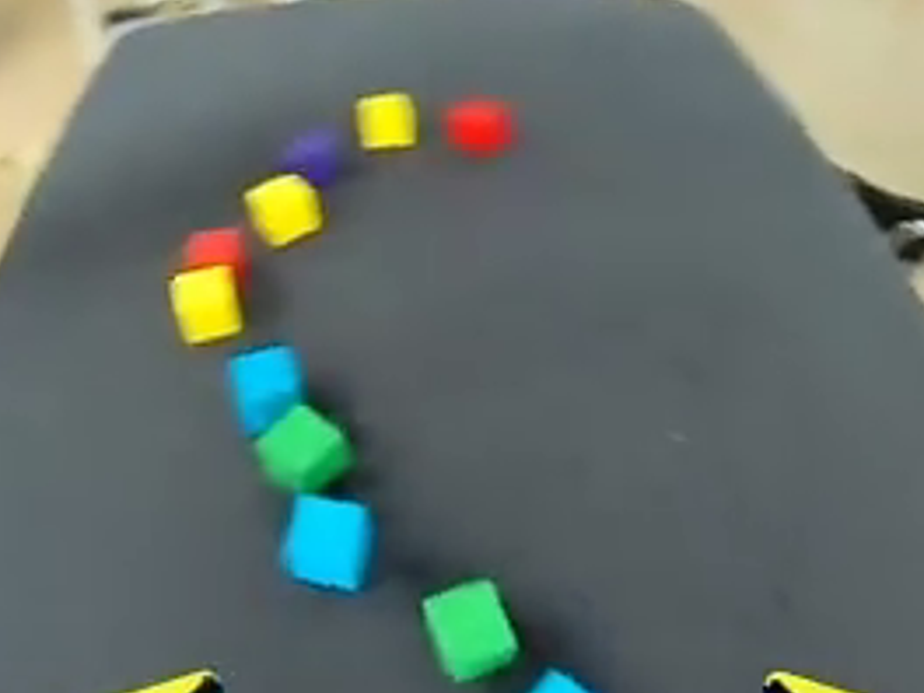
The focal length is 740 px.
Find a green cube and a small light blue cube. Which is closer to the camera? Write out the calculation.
Green cube: at (470, 628), depth ≈ 29.6 cm
Small light blue cube: at (267, 379), depth ≈ 36.1 cm
Comparison: 29.6 < 36.1
Answer: green cube
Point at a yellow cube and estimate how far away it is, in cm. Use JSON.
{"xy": [281, 204], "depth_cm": 44.9}
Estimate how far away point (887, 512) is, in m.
0.377
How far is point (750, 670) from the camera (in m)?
0.322
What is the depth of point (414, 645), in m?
0.319
